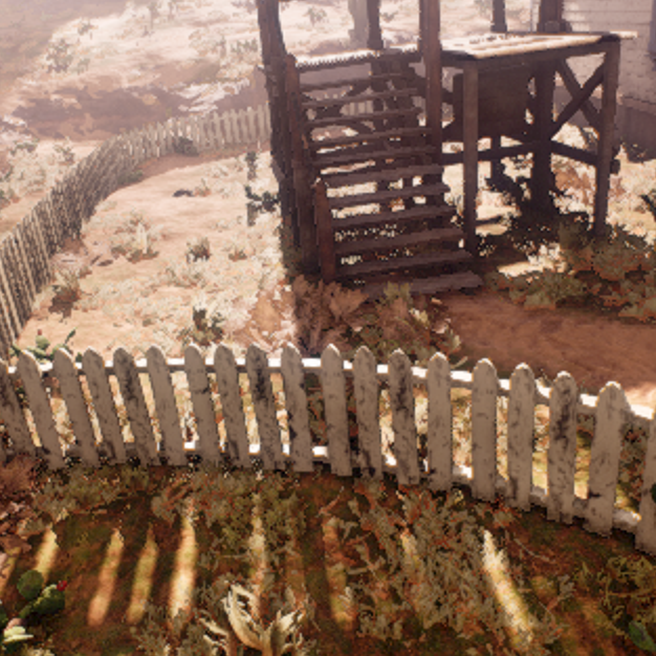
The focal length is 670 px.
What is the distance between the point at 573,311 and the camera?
691 centimetres

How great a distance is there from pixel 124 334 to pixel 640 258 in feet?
19.8

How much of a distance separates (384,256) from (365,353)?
14.8ft

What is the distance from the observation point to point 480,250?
29.2 ft

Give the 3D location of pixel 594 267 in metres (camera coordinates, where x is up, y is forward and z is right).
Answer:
(0.69, 7.84, 2.97)

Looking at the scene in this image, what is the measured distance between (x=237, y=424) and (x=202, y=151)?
45.6ft

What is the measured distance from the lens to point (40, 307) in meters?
8.49

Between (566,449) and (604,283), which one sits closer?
(566,449)

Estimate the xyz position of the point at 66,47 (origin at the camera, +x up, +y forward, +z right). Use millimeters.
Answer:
(11414, 26442, -10712)

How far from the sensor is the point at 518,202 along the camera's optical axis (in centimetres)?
1046

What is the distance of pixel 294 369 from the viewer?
15.0 ft

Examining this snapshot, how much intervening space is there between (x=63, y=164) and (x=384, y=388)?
16.1m

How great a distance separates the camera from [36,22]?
1288 inches

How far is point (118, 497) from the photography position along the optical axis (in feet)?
15.8

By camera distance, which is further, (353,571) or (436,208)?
(436,208)

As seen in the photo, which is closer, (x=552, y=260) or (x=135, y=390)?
(x=135, y=390)

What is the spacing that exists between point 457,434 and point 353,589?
5.67 feet

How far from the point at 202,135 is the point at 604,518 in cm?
1601

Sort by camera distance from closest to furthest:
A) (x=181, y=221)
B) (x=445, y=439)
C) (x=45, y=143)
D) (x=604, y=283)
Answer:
(x=445, y=439)
(x=604, y=283)
(x=181, y=221)
(x=45, y=143)

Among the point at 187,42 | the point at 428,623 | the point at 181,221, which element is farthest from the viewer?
the point at 187,42

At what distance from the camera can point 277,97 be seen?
29.0 feet

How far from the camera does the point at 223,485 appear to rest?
4857 mm

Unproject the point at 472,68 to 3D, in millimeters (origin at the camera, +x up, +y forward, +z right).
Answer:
(2861, 7518, 1561)
